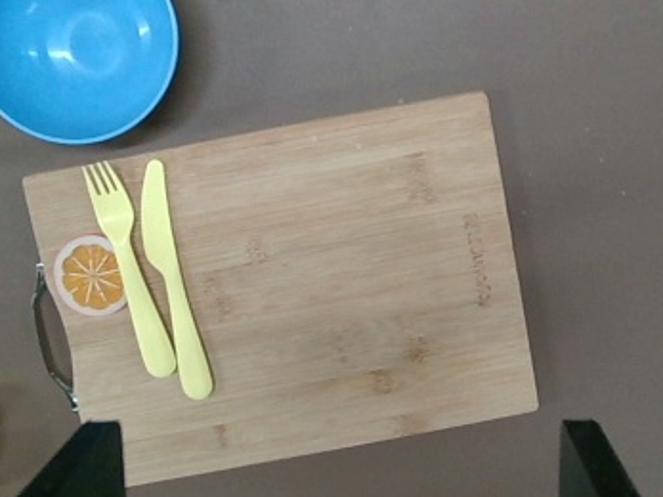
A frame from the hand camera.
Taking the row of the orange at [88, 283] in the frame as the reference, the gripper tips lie below it.
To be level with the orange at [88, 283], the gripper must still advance 0.350 meters.
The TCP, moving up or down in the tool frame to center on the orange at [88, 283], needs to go 0.057 meters down.
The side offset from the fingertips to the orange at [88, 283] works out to 0.202 meters to the left.
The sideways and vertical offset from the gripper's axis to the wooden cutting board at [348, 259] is 0.020 meters to the left and 0.041 meters down.
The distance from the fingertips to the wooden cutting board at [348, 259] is 0.361 meters.
